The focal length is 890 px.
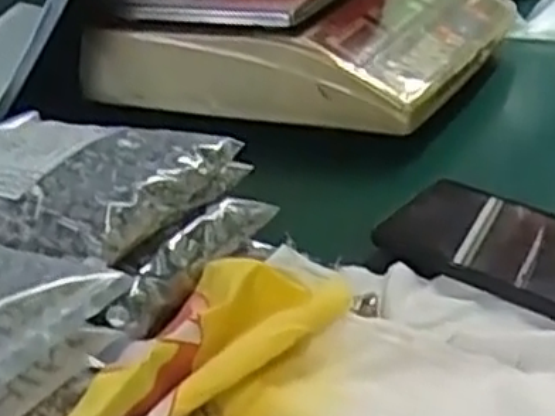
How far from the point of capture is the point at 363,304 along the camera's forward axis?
1.660ft

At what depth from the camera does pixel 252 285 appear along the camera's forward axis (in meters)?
0.471

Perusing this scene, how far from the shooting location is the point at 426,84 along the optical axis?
2.294 feet

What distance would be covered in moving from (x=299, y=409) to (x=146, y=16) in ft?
1.398

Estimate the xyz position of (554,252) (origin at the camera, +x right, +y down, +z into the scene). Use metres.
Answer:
(0.158, 0.025, 0.509)

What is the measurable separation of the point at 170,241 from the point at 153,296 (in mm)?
38

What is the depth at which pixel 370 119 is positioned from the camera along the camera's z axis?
677 mm

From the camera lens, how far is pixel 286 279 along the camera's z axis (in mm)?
485

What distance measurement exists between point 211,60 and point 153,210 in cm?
29.1

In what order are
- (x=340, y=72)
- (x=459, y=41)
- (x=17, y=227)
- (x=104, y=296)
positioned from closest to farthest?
(x=104, y=296), (x=17, y=227), (x=340, y=72), (x=459, y=41)

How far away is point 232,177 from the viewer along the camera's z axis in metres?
0.529

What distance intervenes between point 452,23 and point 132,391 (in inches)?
19.41

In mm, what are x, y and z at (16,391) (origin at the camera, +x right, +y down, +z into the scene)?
(-110, 77, 379)

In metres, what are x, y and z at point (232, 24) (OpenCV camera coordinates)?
(-0.035, -0.143, 0.702)

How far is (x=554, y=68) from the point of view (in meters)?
0.850

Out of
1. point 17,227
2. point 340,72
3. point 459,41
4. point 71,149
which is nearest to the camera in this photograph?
point 17,227

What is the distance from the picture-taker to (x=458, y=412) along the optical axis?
41.9 cm

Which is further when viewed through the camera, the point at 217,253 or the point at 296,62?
the point at 296,62

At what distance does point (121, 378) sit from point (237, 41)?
1.207 ft

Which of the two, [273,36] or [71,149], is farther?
[273,36]

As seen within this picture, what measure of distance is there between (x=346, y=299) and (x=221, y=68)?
310mm

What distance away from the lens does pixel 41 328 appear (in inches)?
14.82
